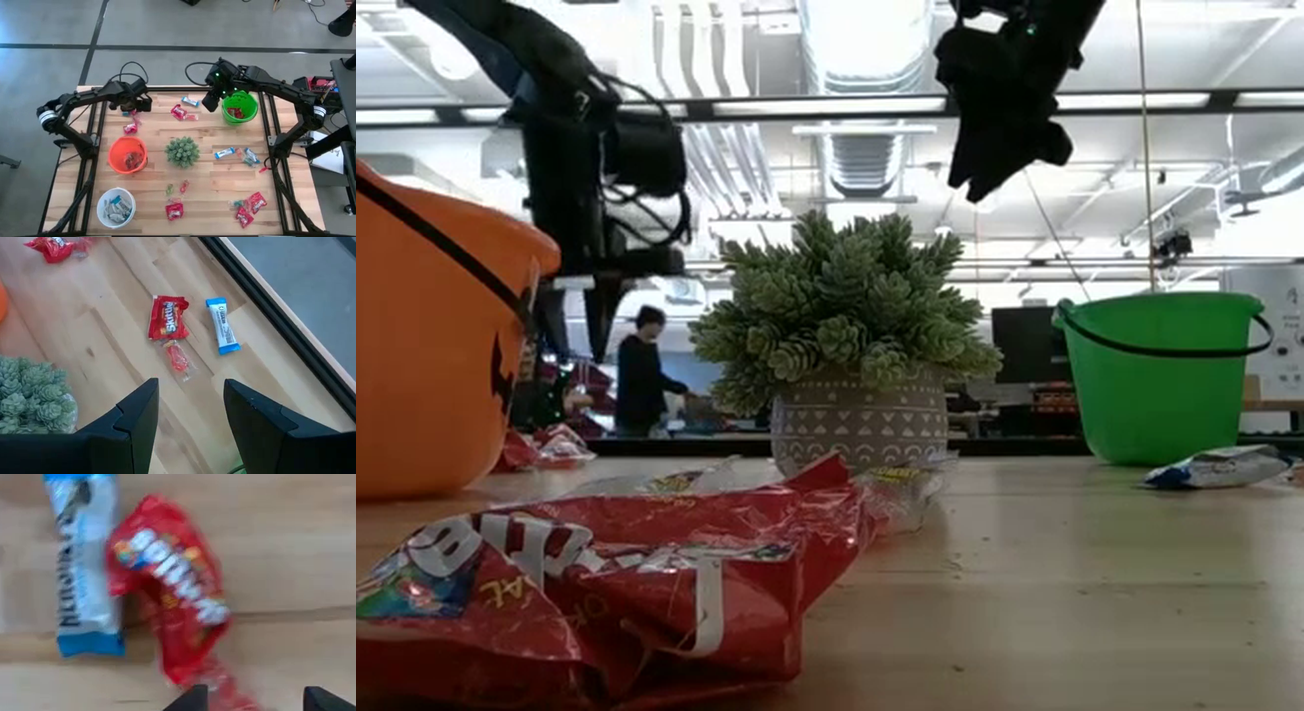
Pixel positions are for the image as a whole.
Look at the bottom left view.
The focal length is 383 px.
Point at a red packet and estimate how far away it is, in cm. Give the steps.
Pixel: (172, 585)
Edge pixels: (127, 518), (212, 648)
Size in pixels = √((212 − 127)² + (648 − 518)²) = 155 px
Physical size ≈ 6.8 cm
Distance from the camera = focal length × physical size ÷ size in pixels = 383 × 6.8 ÷ 155 = 16.8 cm
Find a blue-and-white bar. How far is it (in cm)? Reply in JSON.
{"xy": [87, 553], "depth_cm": 16.5}
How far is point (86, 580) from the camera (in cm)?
16.6
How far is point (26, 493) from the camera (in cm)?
18.3
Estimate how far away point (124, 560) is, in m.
0.16
